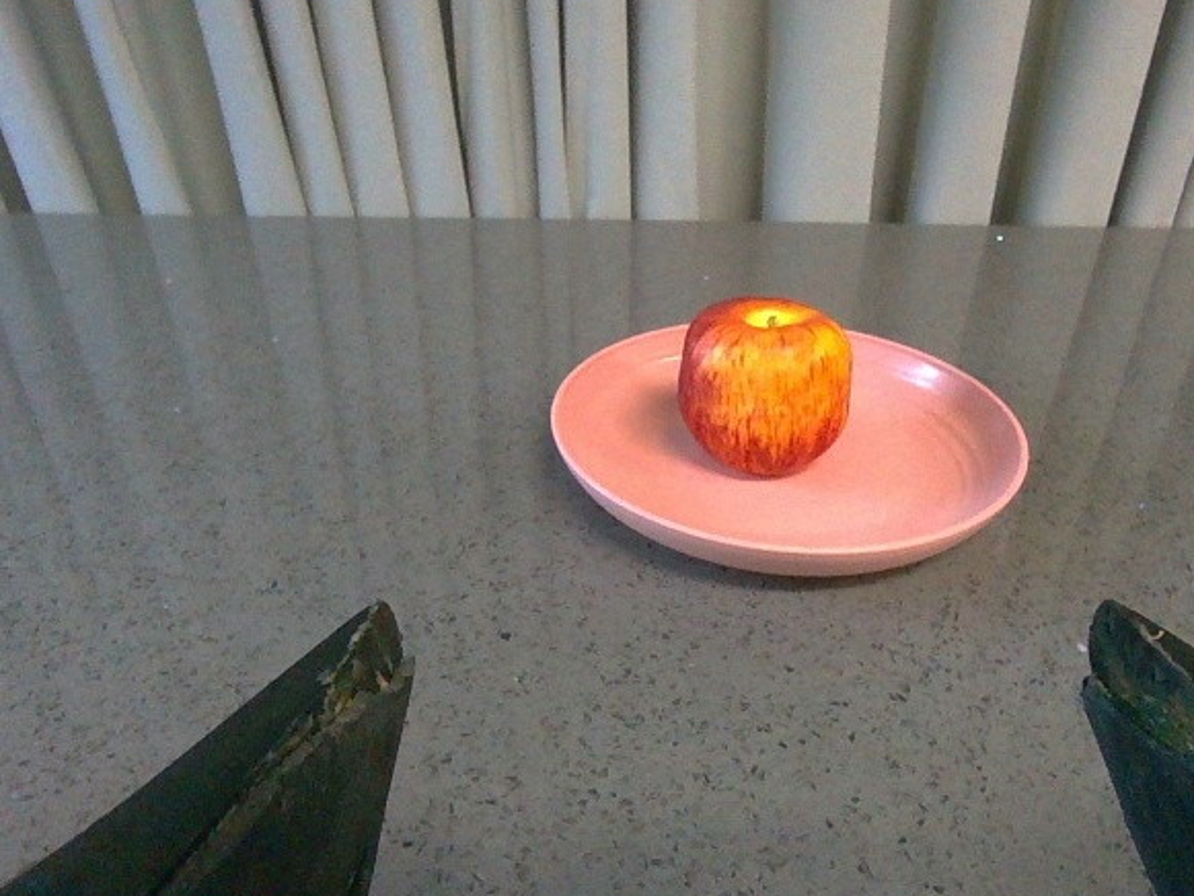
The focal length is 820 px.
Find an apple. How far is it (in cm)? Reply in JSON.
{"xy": [765, 377], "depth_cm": 30.4}
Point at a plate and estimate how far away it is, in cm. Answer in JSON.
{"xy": [925, 465], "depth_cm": 34.6}
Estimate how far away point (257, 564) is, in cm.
29.6
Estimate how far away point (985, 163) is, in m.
0.691
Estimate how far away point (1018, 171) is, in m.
0.720
